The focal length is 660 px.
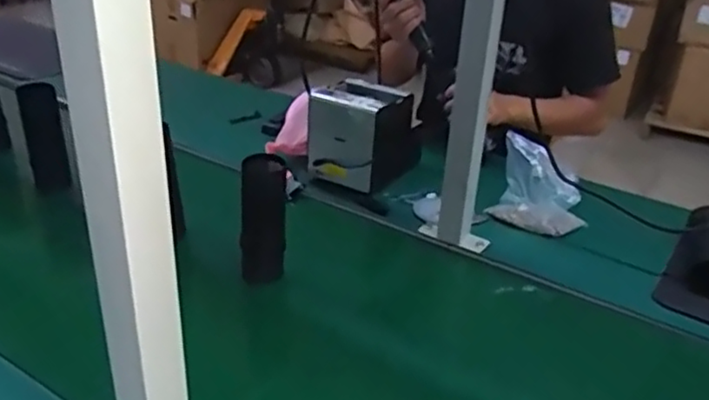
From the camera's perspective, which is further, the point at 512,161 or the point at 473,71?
the point at 512,161

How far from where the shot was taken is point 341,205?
41.92 inches

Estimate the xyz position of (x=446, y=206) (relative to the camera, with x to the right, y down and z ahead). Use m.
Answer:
(0.132, 0.009, 0.946)

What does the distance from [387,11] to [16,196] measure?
816 mm

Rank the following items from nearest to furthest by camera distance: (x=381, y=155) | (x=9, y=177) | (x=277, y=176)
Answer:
1. (x=277, y=176)
2. (x=381, y=155)
3. (x=9, y=177)

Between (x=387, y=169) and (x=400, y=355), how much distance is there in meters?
0.340

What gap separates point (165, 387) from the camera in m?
0.506

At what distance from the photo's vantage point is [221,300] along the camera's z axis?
855 millimetres

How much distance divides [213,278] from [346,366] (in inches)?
8.22

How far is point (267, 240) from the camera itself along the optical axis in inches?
33.60

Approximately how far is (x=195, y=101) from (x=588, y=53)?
0.810 m

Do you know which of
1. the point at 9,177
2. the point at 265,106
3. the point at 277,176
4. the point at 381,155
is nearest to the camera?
the point at 277,176

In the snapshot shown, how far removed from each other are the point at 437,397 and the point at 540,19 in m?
0.827

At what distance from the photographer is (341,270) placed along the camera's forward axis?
3.415 ft

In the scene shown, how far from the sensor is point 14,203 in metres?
1.323

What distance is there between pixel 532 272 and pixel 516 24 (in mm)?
609

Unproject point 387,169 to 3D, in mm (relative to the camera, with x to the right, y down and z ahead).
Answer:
(57, -52, 1117)

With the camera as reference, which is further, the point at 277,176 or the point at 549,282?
the point at 549,282

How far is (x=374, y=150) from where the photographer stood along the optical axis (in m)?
1.056

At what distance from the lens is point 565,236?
1003 mm

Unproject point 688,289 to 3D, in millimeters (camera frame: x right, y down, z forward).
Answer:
(444, 118, 875)

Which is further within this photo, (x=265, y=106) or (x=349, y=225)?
(x=265, y=106)

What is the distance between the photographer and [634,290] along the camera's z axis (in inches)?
35.34
